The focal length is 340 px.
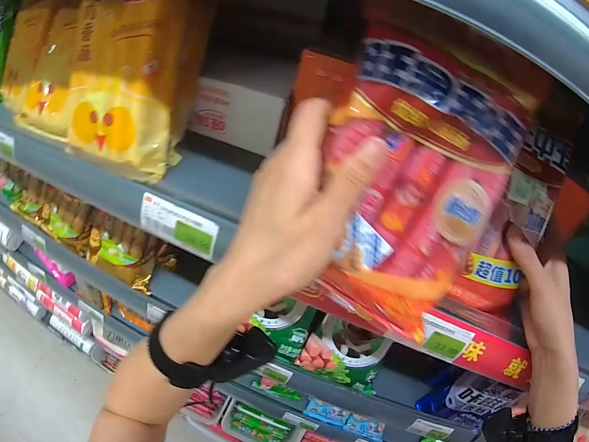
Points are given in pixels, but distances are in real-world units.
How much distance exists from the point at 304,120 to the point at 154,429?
29.2cm

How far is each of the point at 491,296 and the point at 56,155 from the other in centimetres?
46.5

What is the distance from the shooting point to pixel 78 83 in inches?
10.20

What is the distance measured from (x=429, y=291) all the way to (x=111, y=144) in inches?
11.53

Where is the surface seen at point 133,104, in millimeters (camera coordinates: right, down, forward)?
(-136, -104, 257)

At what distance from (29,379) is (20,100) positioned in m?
1.37

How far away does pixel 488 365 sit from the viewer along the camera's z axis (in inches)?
10.67

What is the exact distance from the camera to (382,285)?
20.8 cm

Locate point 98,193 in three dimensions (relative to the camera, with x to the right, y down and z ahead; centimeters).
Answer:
(-19.9, -3.1, 30.5)

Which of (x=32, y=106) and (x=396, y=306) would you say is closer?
(x=396, y=306)

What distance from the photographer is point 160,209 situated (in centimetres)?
29.4

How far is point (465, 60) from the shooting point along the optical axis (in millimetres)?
158

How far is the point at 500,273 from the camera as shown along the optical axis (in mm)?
256

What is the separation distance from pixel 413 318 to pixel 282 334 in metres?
0.27

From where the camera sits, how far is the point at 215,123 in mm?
345

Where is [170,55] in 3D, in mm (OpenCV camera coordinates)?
(-102, -147, 256)

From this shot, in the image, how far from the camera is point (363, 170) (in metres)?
0.19

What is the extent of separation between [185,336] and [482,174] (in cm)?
21.7

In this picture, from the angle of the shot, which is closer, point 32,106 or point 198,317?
point 198,317

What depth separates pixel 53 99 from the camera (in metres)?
0.29
